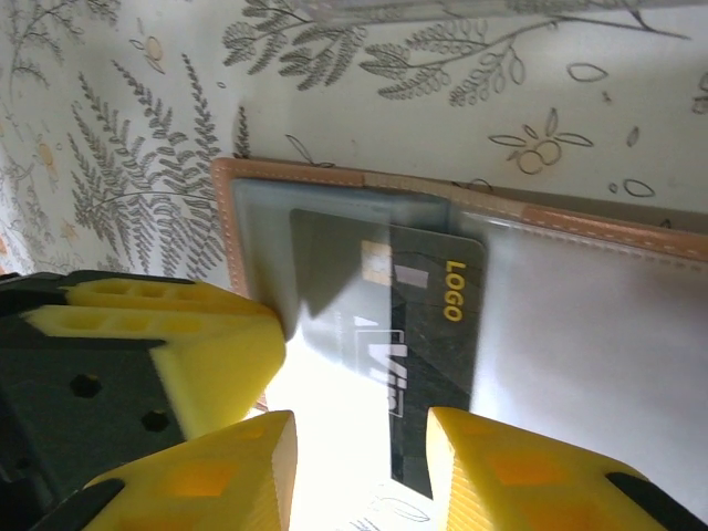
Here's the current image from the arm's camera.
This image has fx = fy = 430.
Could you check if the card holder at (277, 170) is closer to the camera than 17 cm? yes
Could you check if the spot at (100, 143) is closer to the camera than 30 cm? yes
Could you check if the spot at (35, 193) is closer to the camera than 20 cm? no
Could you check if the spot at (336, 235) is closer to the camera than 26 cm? yes
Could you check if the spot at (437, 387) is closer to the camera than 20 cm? yes
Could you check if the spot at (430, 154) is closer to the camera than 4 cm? no
